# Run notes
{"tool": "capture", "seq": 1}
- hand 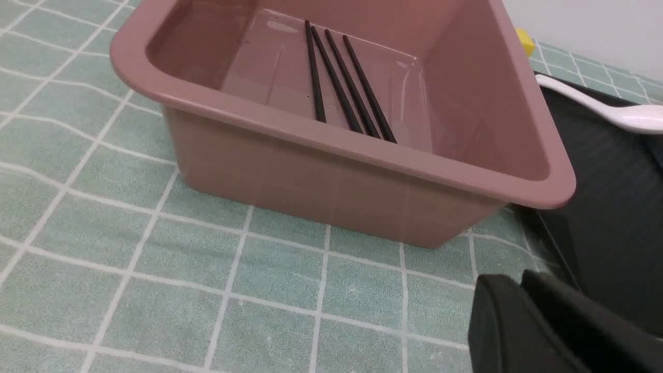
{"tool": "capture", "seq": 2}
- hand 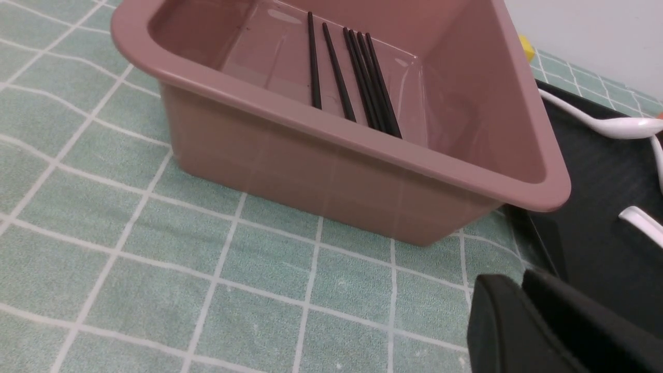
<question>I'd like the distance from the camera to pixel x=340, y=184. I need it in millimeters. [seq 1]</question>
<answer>239 millimeters</answer>
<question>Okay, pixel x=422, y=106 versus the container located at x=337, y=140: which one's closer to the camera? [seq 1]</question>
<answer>the container located at x=337, y=140</answer>
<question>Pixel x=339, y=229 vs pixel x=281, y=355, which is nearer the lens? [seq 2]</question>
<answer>pixel x=281, y=355</answer>
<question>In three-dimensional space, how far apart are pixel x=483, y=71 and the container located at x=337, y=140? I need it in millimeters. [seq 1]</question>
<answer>189 millimeters</answer>
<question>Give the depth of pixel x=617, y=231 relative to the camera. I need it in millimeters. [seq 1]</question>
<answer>361 millimeters</answer>
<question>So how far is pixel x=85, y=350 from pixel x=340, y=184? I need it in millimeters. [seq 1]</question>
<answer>136 millimeters</answer>
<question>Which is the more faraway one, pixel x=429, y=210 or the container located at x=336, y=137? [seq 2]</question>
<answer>pixel x=429, y=210</answer>
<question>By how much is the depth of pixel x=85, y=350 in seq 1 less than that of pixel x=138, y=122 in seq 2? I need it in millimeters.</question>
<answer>83 millimeters</answer>
